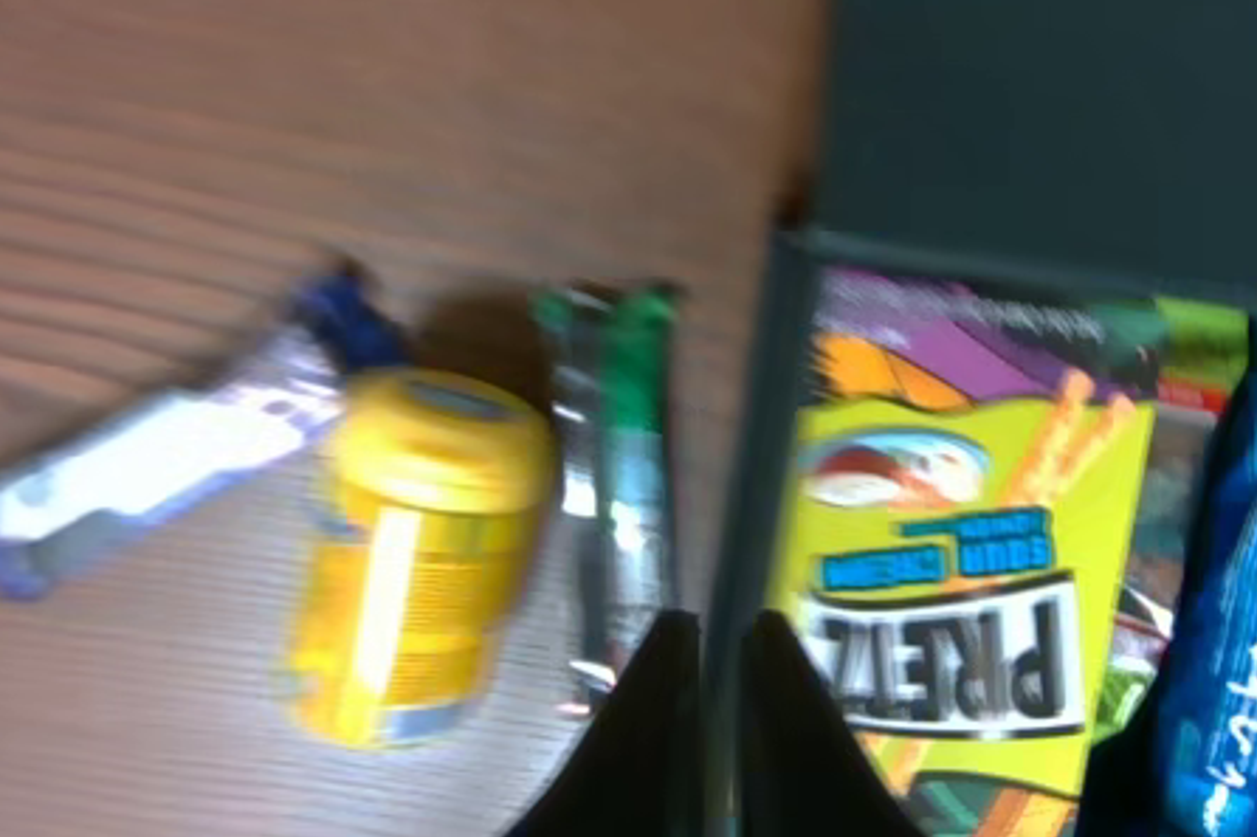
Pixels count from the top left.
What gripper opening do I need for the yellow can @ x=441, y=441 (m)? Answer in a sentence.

The true width of the yellow can @ x=441, y=441 is 0.053 metres.

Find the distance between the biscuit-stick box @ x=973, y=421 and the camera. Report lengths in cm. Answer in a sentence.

The camera is separated from the biscuit-stick box @ x=973, y=421 by 20.4 centimetres.

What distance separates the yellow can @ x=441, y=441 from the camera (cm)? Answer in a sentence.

Relative to the camera, the yellow can @ x=441, y=441 sits at a depth of 22.9 centimetres.

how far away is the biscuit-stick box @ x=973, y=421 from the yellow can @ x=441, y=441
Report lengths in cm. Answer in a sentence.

The straight-line distance between the yellow can @ x=441, y=441 and the biscuit-stick box @ x=973, y=421 is 12.9 centimetres.

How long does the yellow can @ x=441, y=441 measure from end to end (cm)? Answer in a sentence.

Measured along its longest side, the yellow can @ x=441, y=441 is about 9.9 centimetres.

